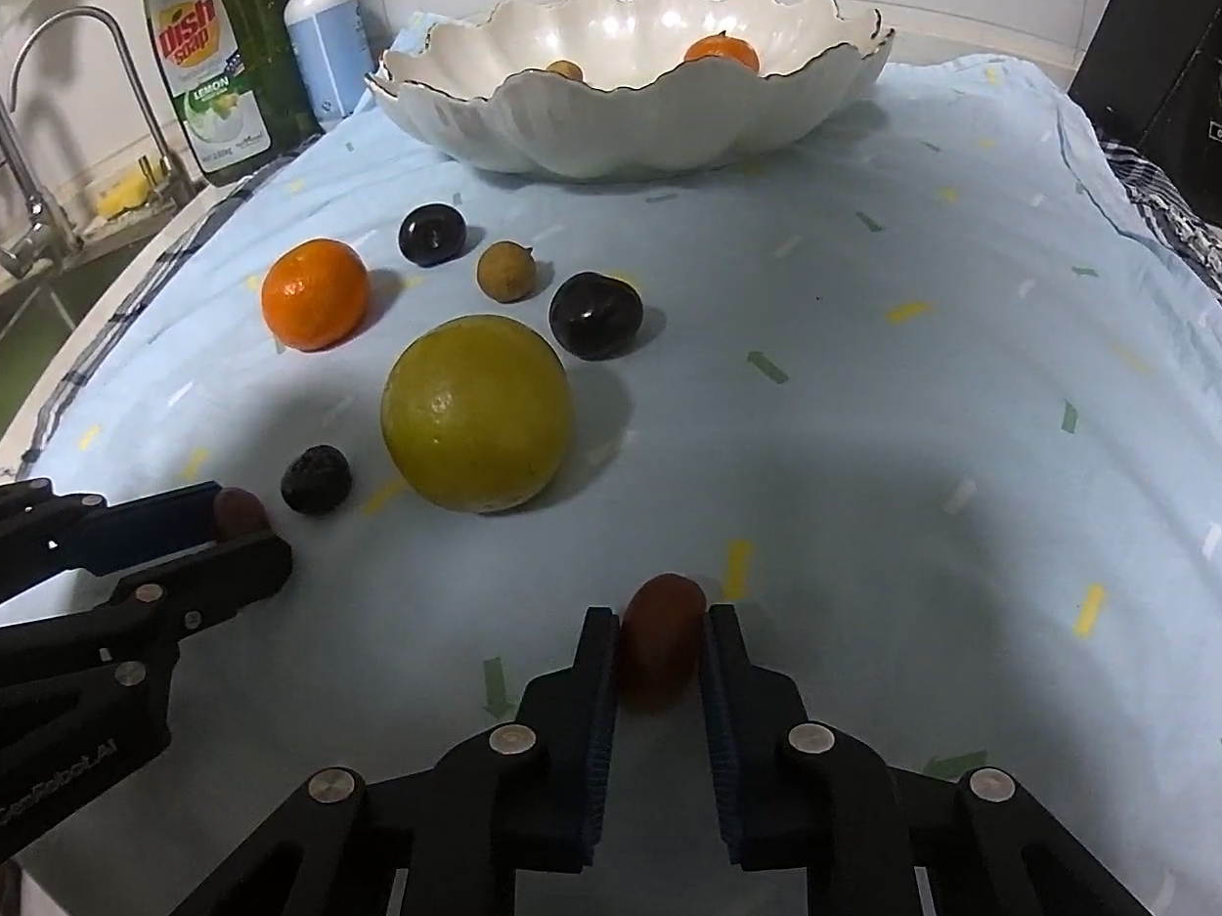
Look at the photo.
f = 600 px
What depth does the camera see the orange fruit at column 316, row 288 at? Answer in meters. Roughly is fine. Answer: 0.19 m from the camera.
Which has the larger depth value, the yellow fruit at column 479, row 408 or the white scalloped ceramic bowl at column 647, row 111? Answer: Probably the white scalloped ceramic bowl.
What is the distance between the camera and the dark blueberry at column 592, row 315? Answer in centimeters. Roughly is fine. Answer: About 17 cm from the camera.
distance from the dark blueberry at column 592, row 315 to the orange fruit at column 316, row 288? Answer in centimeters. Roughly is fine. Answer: Somewhere around 11 cm.
